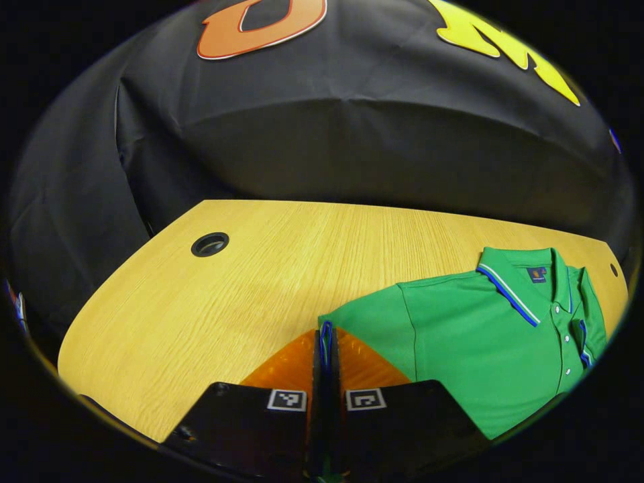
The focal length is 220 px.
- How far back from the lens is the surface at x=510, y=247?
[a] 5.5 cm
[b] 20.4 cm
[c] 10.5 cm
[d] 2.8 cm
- [b]
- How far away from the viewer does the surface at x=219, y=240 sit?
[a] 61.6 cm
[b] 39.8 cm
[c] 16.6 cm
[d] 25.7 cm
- [d]
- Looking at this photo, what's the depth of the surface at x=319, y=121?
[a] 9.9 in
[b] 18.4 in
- [a]
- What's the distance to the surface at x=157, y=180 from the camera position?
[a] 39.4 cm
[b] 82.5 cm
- [a]
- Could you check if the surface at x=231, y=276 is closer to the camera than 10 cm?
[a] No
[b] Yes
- [a]
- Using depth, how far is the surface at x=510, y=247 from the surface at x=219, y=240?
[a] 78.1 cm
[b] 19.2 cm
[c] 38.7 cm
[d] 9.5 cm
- [c]
